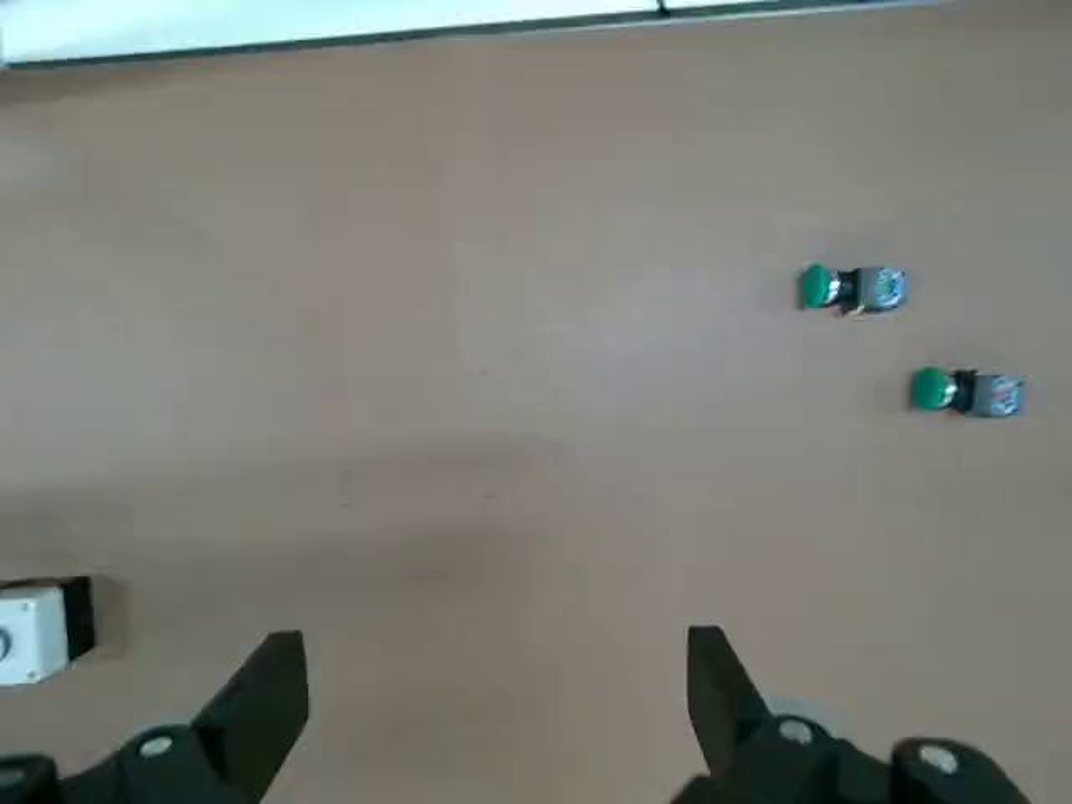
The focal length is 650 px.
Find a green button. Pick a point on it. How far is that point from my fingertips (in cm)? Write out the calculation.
Where the fingertips would meet: at (502, 632), depth ≈ 15.6 cm
Green button: at (816, 280), depth ≈ 55.6 cm
Ahead = object depth − fingertip depth = 55.6 − 15.6 = 40.0 cm
Right of the fingertips ≈ 24.8 cm
Down from the fingertips ≈ -16.2 cm
Straight-line distance = √(ahead² + right² + down²) = √(40.0² + 24.8² + (-16.2)²) = 49.8 cm
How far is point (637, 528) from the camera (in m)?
0.583
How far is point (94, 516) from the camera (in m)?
0.595
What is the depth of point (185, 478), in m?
0.591
